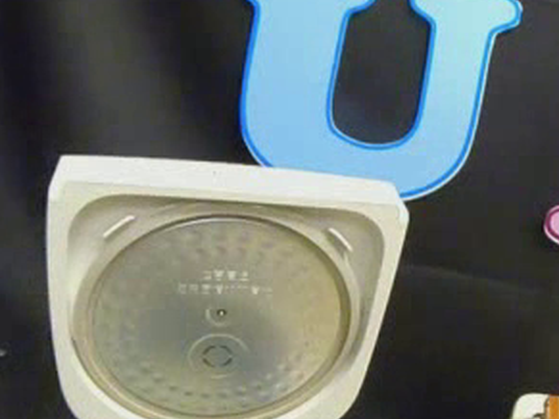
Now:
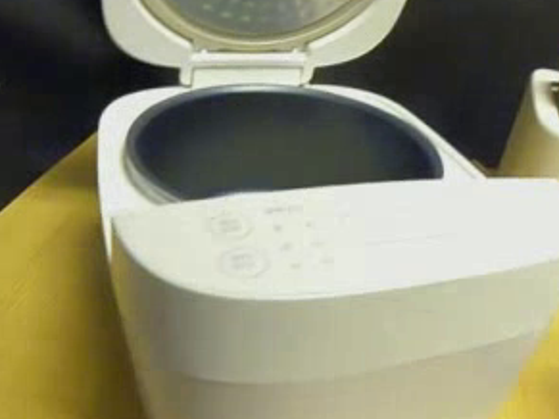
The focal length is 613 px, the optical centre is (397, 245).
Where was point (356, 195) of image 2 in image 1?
out of view
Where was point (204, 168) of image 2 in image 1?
out of view
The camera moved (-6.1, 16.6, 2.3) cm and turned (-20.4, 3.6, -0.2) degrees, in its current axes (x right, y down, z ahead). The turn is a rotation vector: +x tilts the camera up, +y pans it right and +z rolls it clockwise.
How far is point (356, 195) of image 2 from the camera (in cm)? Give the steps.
Same point in image 1: out of view, so can't triangulate
Estimated depth ≈ 25.6 cm
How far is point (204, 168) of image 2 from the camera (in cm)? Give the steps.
Same point in image 1: out of view, so can't triangulate
Estimated depth ≈ 40.7 cm
